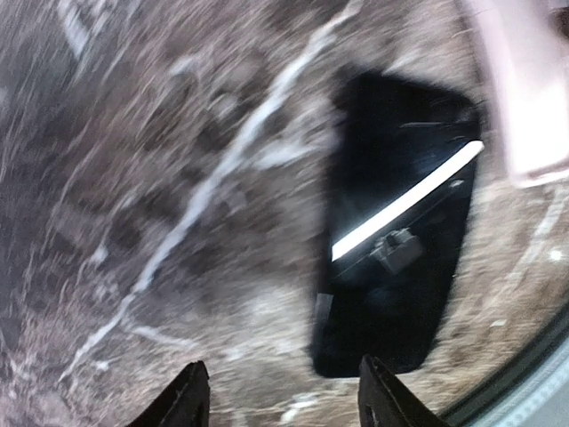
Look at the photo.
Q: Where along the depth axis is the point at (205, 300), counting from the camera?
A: 13.5 cm
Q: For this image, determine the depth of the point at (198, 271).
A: 13.2 cm
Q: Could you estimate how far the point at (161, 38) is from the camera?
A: 10.9 cm
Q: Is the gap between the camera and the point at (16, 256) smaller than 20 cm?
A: yes
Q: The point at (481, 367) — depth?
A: 15.7 cm
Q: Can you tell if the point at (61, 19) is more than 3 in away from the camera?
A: yes
